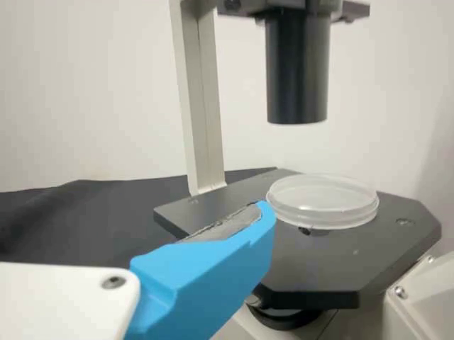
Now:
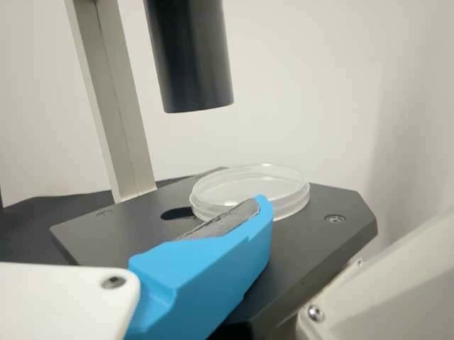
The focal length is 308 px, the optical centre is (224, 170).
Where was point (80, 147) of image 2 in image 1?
[124, 143]
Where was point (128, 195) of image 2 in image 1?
[203, 188]
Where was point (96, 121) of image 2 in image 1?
[185, 123]
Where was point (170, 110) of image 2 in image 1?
[275, 121]
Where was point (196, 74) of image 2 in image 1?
[302, 93]
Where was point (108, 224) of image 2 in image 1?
[201, 211]
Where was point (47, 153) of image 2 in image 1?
[93, 146]
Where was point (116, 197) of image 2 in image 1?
[193, 189]
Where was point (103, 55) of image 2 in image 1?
[198, 68]
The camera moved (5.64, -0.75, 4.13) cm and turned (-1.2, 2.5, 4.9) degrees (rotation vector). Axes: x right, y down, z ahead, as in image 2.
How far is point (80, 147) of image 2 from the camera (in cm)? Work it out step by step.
In image 1: (124, 143)
Lens distortion: small
Corrected for the turn = (124, 143) rotated by (1.2, -2.5, -4.9) degrees = (106, 145)
Parallax in x = 106 - 80 = 26 px
Pixels from centre = 106 - 224 = -118 px
Depth = (focal length × move right - pixels from centre × move ahead) / parallax = (308 × 5.64 - (-118) × 4.13) / 26 = (1737.12 - (-487.34)) / 26 = 2224.46 / 26 = 85.6 cm
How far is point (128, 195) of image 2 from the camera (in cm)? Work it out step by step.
In image 1: (203, 188)
Lens distortion: small
Corrected for the turn = (203, 188) rotated by (1.2, -2.5, -4.9) degrees = (191, 184)
Parallax in x = 191 - 128 = 63 px
Pixels from centre = 191 - 224 = -33 px
Depth = (focal length × move right - pixels from centre × move ahead) / parallax = (308 × 5.64 - (-33) × 4.13) / 63 = (1737.12 - (-136.29)) / 63 = 1873.41 / 63 = 29.7 cm
